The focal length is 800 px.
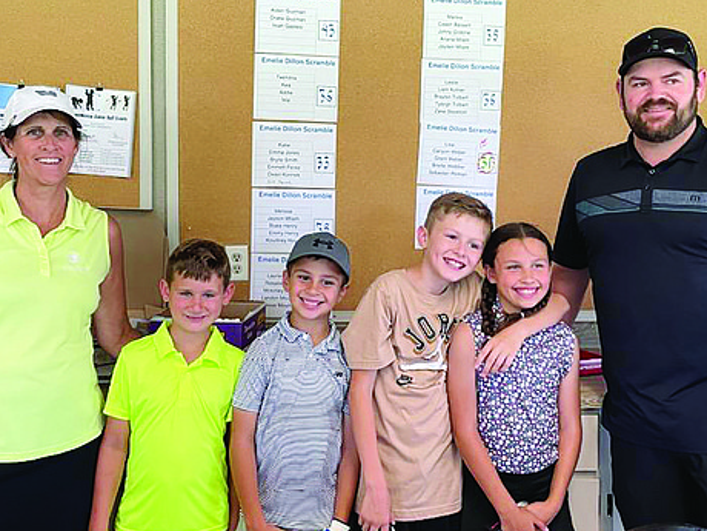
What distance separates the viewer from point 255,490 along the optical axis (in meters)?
1.73

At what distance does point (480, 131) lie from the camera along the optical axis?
255 centimetres

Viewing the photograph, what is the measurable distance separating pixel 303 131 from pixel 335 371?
99 cm

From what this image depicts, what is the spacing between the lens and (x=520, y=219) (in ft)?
8.49

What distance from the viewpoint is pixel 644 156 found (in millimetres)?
1768

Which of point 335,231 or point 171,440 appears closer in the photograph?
point 171,440

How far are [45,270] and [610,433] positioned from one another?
1299mm

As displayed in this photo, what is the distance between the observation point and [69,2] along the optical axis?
8.03ft

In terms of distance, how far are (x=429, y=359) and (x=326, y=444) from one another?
0.30 meters

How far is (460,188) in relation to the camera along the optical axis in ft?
8.38

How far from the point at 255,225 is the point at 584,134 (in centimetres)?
109

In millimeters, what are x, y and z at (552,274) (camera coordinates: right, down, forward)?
(516, 24, 2064)

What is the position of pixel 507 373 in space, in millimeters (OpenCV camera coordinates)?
(341, 238, 1757)

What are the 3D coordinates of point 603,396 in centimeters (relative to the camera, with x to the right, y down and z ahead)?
(66, 34, 209)

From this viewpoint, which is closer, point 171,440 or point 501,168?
point 171,440

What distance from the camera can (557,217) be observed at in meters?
2.59

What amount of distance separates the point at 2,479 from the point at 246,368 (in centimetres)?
55

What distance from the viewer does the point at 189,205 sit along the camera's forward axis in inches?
99.1

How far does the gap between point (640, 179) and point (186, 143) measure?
139 cm

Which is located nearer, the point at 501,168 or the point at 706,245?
the point at 706,245

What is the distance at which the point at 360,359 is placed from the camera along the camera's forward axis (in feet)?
5.68
